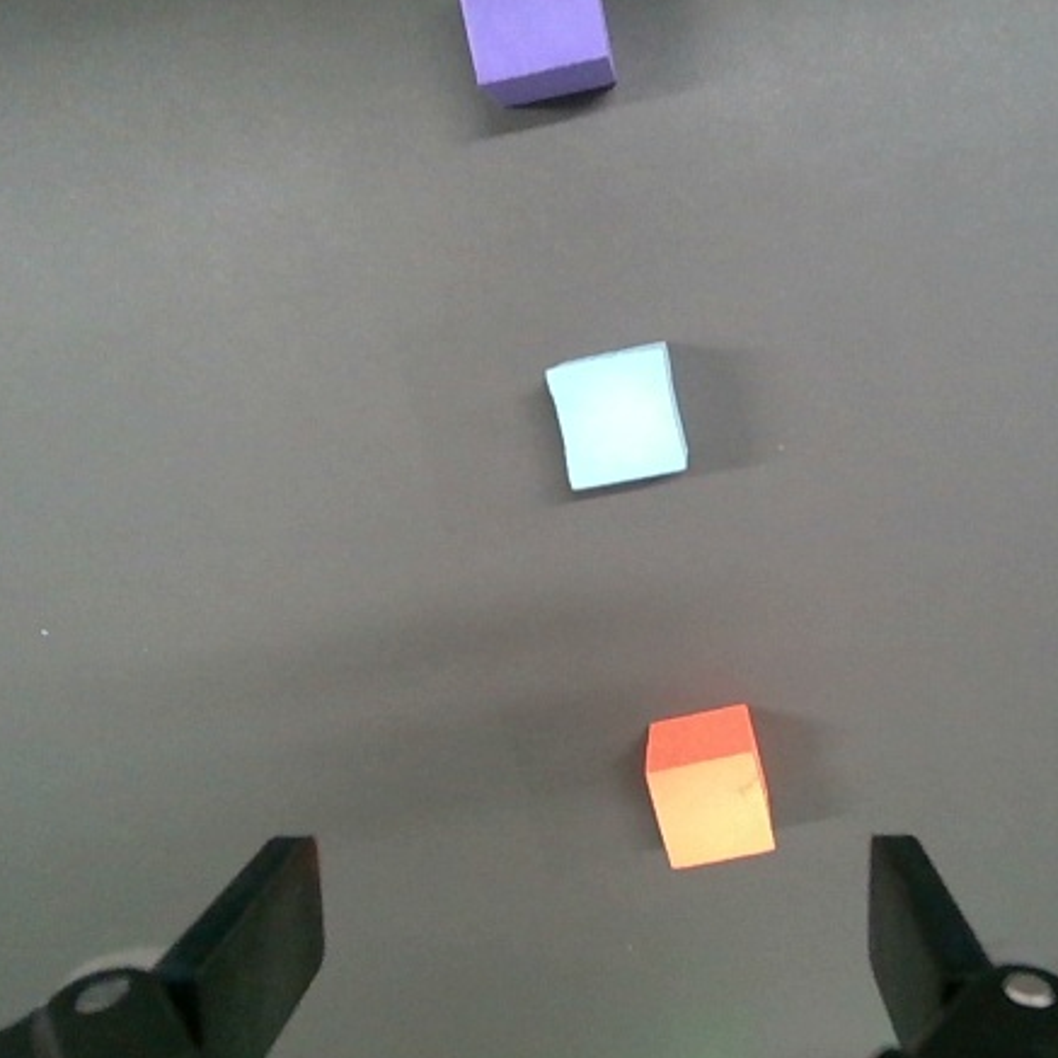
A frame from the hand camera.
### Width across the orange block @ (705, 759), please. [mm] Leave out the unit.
62

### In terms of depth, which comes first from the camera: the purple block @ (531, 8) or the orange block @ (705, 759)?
purple block

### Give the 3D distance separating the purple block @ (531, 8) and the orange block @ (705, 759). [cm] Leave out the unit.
38

